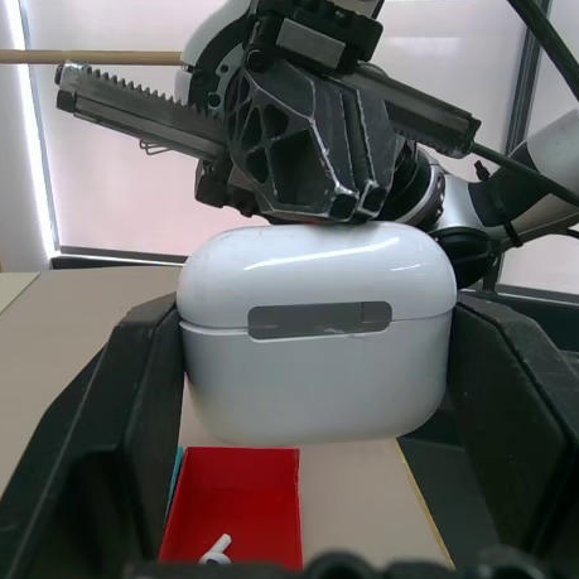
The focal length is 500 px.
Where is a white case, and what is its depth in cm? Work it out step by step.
Location: (314, 331)
Edge pixels: (183, 336), (448, 332)
Span in the image = sqrt((448 - 183)**2 + (336 - 332)**2) = 265 px
Actual span ~ 4.8 cm
Distance = focal length * actual span / span in the image = 500 * 4.8 / 265 = 9.1 cm
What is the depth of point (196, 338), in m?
0.088
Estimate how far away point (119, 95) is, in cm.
14.4
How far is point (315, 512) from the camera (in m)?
0.295
